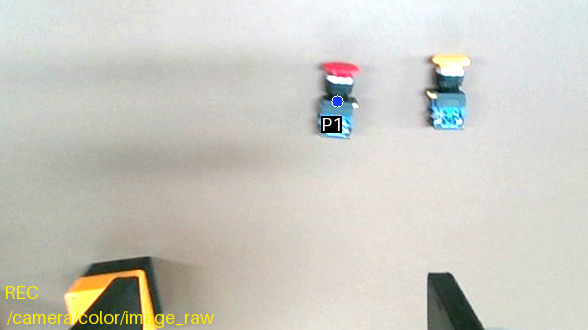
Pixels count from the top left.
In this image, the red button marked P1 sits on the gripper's right.
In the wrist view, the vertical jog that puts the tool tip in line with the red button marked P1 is 1.0 inches up.
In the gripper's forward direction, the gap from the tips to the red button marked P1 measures 13.9 inches.
